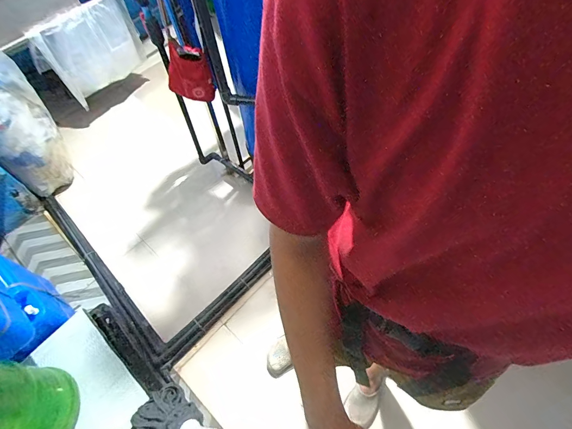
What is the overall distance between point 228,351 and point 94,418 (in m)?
0.487

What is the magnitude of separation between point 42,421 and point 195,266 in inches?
31.36

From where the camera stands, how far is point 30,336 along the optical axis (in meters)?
1.090

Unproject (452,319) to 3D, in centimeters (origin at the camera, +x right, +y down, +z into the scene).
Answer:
(18.1, 11.5, 35.9)

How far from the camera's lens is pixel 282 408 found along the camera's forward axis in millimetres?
1286

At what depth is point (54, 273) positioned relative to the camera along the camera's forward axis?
158.5cm

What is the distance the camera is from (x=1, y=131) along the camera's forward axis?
1541 millimetres

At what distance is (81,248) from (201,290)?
618mm

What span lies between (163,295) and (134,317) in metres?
0.188

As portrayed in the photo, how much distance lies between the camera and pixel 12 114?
5.049 feet

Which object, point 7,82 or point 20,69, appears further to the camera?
point 20,69

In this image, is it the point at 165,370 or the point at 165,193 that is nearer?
the point at 165,370

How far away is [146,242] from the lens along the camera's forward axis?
162.0cm

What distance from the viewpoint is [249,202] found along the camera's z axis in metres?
1.725

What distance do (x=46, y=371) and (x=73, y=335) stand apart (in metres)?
0.146

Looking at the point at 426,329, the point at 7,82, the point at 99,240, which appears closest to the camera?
the point at 426,329

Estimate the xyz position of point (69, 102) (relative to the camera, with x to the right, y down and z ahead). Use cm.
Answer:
(-141.2, -73.2, 214.3)

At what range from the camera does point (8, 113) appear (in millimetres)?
1525

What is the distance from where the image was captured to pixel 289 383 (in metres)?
1.343

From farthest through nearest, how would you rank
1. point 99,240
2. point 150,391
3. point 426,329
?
point 99,240 → point 150,391 → point 426,329

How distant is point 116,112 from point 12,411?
7.252 feet

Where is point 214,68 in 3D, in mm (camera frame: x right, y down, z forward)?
(-278, -562, 1267)
